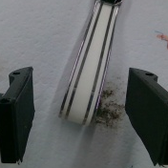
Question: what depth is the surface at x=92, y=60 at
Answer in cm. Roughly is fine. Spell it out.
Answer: eleven centimetres

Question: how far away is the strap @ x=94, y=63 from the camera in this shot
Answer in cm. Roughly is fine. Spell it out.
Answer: eleven centimetres

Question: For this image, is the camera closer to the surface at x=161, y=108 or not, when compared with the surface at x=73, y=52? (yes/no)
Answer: yes

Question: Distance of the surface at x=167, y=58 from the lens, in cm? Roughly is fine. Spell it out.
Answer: thirteen centimetres

